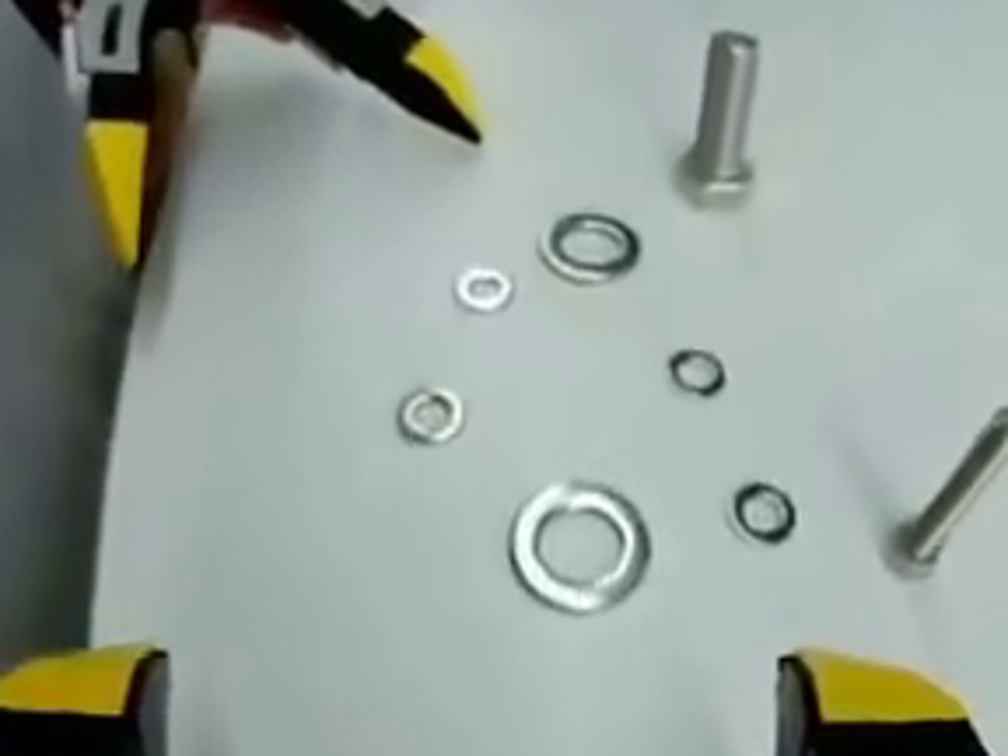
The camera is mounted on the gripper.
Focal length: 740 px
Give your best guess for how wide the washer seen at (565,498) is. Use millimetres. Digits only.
36
